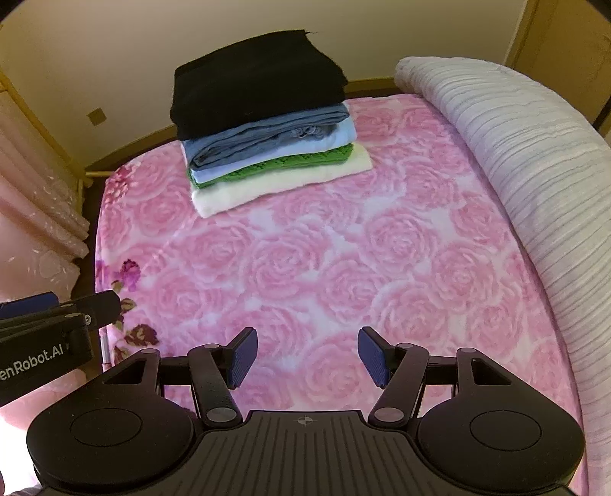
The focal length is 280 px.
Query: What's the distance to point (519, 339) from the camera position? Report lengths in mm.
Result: Point (519, 339) sits about 395 millimeters away.
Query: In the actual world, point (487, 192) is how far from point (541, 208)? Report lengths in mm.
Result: roughly 138 millimeters
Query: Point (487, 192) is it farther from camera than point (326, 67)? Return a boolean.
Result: true
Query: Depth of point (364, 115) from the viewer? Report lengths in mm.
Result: Its depth is about 589 millimeters.
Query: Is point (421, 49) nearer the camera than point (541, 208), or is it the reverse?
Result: I'd say point (541, 208).
